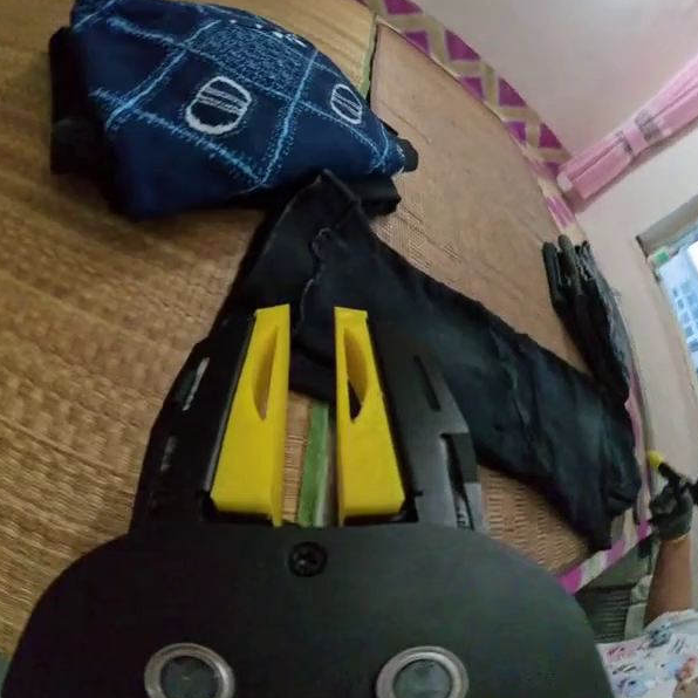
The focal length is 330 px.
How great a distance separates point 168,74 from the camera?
0.17 metres

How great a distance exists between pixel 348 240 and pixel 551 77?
208.1 centimetres

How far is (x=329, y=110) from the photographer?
0.857ft

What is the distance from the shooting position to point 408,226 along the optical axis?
0.40 metres

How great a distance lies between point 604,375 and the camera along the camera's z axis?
0.65 metres

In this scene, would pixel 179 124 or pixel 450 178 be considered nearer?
pixel 179 124

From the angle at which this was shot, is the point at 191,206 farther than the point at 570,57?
No

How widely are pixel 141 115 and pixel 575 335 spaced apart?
2.688ft

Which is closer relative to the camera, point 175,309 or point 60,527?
point 60,527

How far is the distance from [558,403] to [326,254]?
45.7cm

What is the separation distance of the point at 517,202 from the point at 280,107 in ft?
2.72

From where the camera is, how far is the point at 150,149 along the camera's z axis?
14.9 centimetres

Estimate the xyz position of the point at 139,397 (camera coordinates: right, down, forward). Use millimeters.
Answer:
(-115, 30, 161)

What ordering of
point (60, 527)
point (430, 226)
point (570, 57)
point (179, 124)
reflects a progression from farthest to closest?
point (570, 57) > point (430, 226) > point (179, 124) > point (60, 527)

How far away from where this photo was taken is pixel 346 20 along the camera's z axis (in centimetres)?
72.4

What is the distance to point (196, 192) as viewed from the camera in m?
0.18

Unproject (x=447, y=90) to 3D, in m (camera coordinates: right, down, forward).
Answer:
(0.420, -0.997, 1.018)

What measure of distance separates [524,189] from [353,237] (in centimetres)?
100.0

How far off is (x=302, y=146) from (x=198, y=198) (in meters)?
0.10

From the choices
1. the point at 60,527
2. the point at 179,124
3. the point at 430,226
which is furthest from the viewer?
the point at 430,226

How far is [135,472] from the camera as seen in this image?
0.481 ft

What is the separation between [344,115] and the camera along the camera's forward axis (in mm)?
274

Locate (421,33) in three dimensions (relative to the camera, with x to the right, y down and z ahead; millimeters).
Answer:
(420, -1587, 1172)
